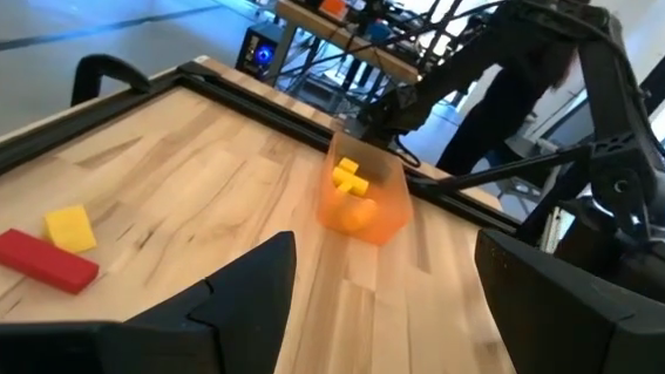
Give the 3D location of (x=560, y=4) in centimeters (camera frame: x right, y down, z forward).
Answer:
(26.4, -21.2, 42.2)

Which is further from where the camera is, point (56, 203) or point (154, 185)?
point (154, 185)

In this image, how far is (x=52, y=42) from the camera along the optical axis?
90.71 inches

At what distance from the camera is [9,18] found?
90.83 inches

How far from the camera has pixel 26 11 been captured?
2.45 meters

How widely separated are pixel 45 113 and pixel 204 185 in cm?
176.3

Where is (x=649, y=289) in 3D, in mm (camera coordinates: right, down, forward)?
(291, 94, 333)

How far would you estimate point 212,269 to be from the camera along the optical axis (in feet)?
1.30

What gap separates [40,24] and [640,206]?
10.194ft

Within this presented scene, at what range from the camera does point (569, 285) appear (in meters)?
0.07

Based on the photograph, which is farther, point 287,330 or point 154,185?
point 154,185

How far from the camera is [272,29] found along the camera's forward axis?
272.5cm

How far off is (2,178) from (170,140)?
0.20 meters

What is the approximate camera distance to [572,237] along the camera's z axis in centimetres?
39.5

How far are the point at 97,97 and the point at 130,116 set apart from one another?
0.251 feet

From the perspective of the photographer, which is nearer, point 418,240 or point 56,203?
point 56,203

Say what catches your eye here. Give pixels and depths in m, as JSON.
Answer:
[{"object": "yellow block", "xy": [70, 228], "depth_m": 0.345}, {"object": "red brick", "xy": [40, 258], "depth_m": 0.314}]

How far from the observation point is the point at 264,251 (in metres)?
0.09
